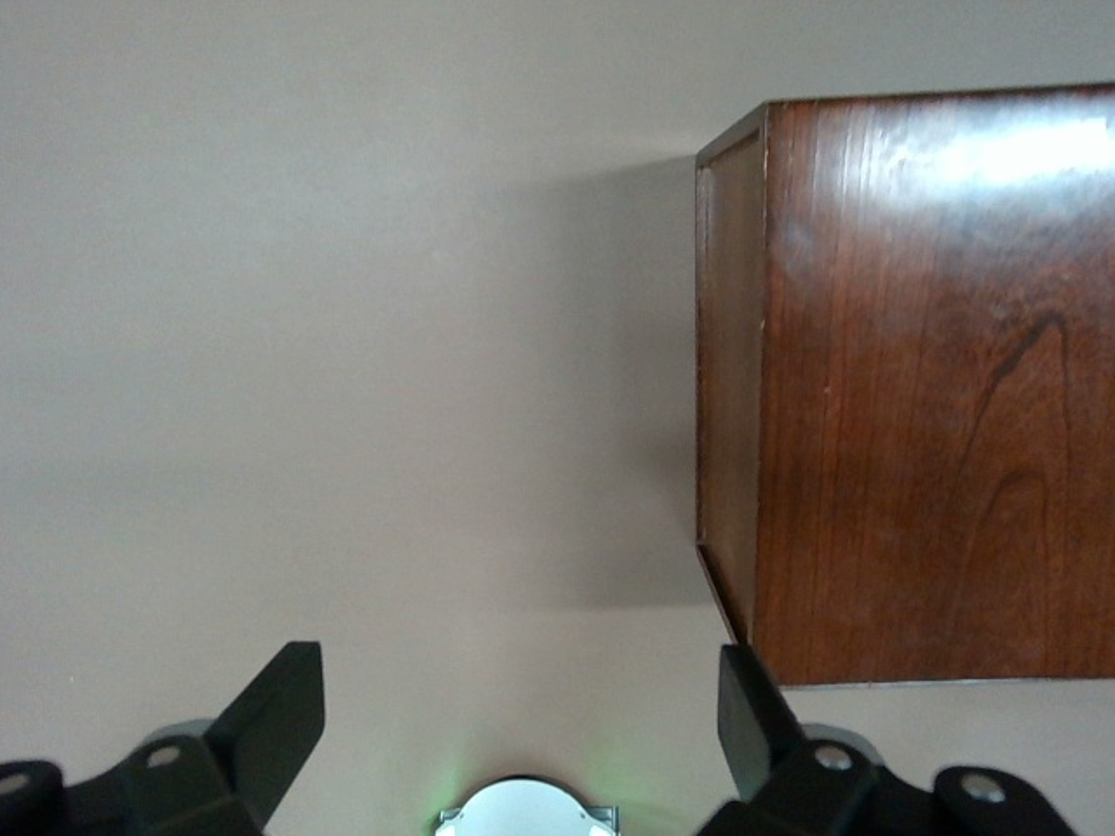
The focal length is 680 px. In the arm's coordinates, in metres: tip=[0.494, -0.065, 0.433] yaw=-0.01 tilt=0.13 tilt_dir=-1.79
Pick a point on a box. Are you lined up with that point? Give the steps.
Box: pixel (922, 384)
Spot straight below the gripper: (565, 388)
Error right in the image ≈ 0.205 m
Error up in the image ≈ 0.035 m
Image right, in the arm's axes = (cos(yaw), sin(yaw)) = (cos(-0.01), sin(-0.01)) = (1.000, -0.010)
Image up, in the arm's axes = (-sin(yaw), cos(yaw)) = (0.010, 1.000)
Move = error right · image right + error up · image up = 0.205 · (1.000, -0.010) + 0.035 · (0.010, 1.000) = (0.205, 0.033) m
Goal = tip + move = (0.494, -0.065) + (0.205, 0.033) = (0.699, -0.032) m
Length of the move = √(0.205² + 0.033²) = 0.208 m
Lined up (within 0.02 m)? 0.208 ≥ 0.02, so no
